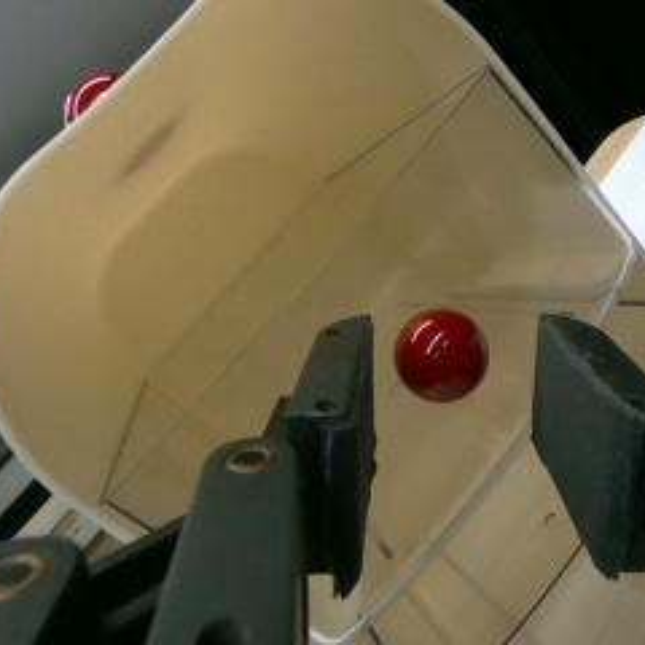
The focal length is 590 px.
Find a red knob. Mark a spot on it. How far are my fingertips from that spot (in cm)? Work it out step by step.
Where the fingertips would meet: pixel (457, 361), depth ≈ 11.4 cm
Red knob: pixel (442, 356), depth ≈ 9.3 cm
Ahead = object depth − fingertip depth = 9.3 − 11.4 = -2.1 cm
Right of the fingertips ≈ -0.4 cm
Down from the fingertips ≈ -0.2 cm
Distance = √(ahead² + right² + down²) = √((-2.1)² + (-0.4)² + (-0.2)²) = 2.1 cm
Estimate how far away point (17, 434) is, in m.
0.10
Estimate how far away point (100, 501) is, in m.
0.11
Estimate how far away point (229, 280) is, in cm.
24.2
